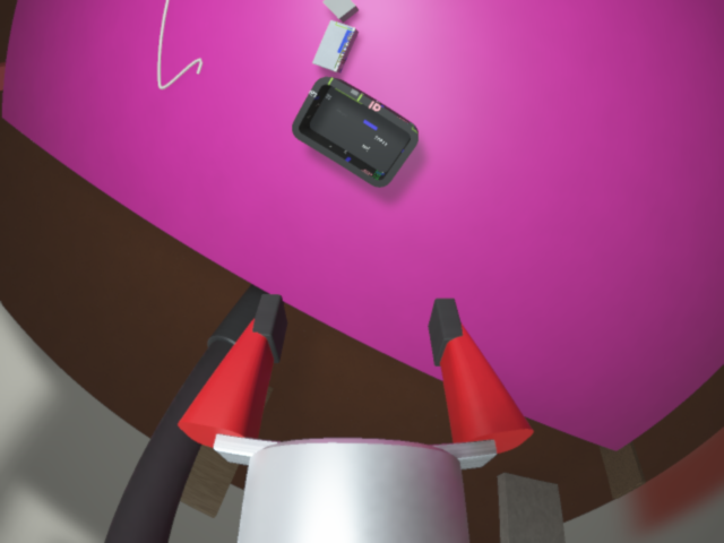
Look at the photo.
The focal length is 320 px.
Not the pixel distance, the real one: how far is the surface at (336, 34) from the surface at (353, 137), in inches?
~4.7 inches
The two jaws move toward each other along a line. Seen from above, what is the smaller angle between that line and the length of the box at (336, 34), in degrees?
~68 degrees
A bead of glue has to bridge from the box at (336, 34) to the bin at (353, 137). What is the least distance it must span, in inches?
~0.3 inches
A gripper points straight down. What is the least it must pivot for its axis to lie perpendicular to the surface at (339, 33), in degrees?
~0 degrees
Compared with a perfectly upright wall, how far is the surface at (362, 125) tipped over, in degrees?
~90 degrees
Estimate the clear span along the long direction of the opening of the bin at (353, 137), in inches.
~4.1 inches
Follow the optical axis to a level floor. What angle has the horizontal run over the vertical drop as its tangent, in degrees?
~32 degrees
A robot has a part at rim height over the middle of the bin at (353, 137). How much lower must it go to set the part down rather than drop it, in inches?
~1.4 inches
